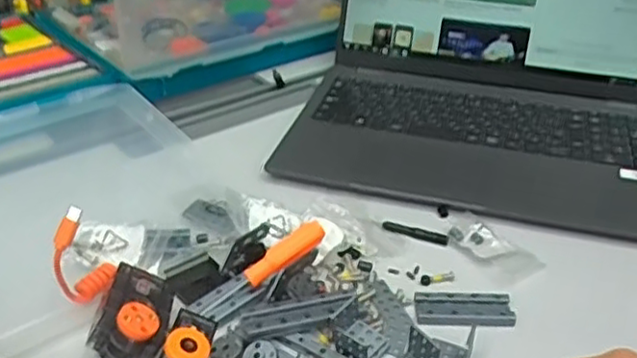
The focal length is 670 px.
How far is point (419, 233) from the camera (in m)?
0.51
